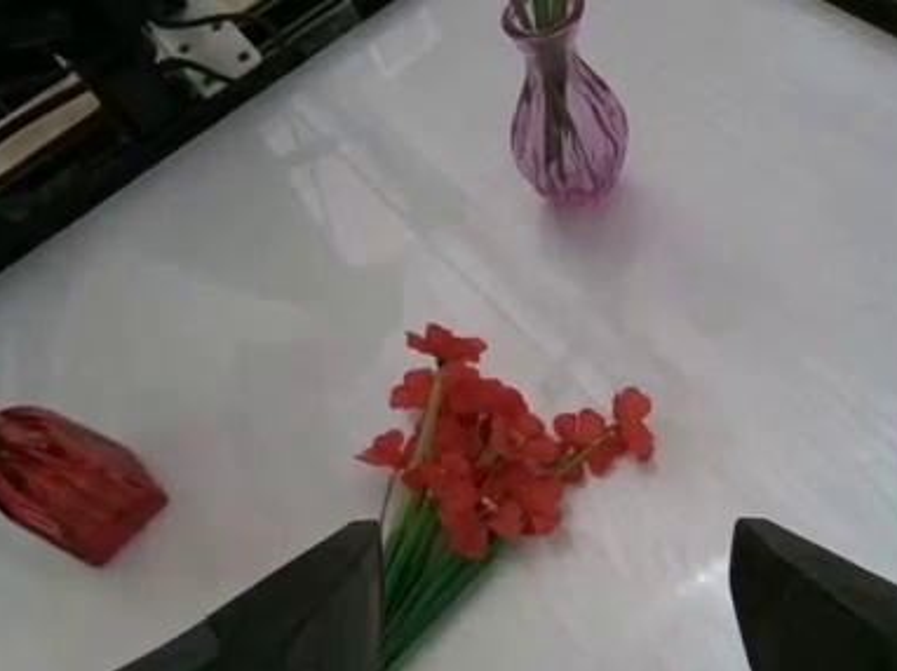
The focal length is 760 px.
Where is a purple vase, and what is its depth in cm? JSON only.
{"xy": [569, 130], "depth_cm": 38.5}
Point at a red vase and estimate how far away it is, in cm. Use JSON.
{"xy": [59, 477], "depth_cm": 35.8}
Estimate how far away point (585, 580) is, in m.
0.337
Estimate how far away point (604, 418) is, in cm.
37.1
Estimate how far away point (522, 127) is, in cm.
39.5
